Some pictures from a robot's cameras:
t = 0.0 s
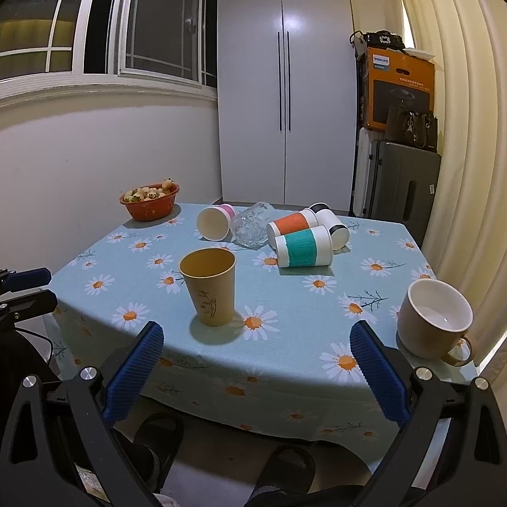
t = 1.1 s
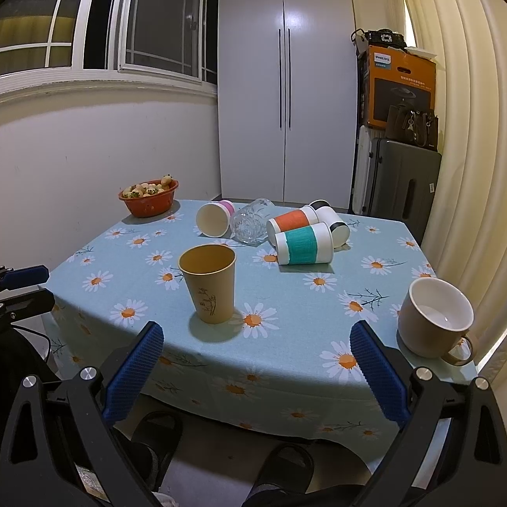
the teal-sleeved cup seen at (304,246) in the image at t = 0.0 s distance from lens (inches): 15
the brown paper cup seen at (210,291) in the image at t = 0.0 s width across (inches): 2
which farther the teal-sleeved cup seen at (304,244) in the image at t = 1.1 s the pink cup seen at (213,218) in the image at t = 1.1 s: pink cup
